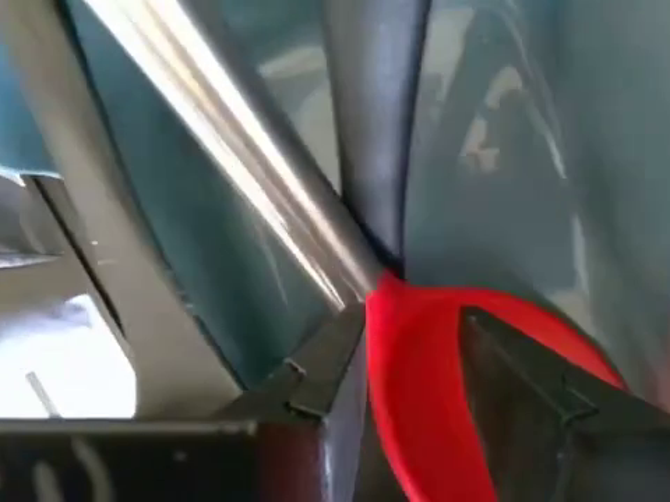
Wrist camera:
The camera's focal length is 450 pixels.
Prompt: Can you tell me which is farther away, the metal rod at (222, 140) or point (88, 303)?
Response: point (88, 303)

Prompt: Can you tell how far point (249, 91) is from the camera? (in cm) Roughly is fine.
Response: 10 cm

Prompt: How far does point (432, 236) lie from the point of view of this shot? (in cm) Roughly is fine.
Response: 15 cm

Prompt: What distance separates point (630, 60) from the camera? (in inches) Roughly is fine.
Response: 4 in

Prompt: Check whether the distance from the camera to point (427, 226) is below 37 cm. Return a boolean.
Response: true

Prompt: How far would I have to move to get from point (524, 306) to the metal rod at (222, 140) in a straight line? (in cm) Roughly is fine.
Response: 10 cm

